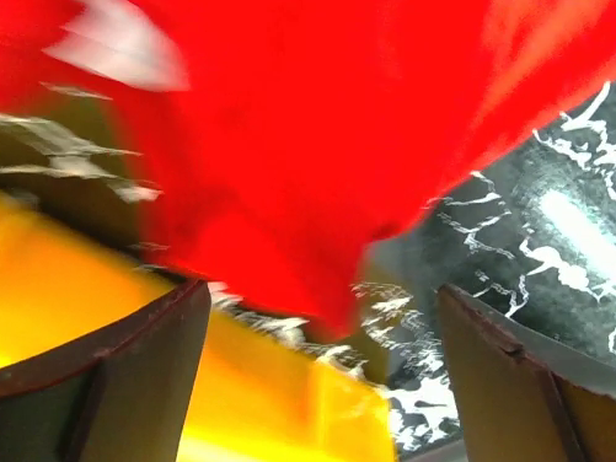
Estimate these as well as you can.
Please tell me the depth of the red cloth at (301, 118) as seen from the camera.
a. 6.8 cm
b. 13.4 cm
b
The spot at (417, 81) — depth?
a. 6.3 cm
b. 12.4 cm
b
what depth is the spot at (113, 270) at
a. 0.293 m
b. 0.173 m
b
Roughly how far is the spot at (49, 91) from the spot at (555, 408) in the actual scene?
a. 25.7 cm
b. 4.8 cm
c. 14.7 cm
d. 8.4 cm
c
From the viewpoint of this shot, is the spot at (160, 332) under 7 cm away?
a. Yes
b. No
b
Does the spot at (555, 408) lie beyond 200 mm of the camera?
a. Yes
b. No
b
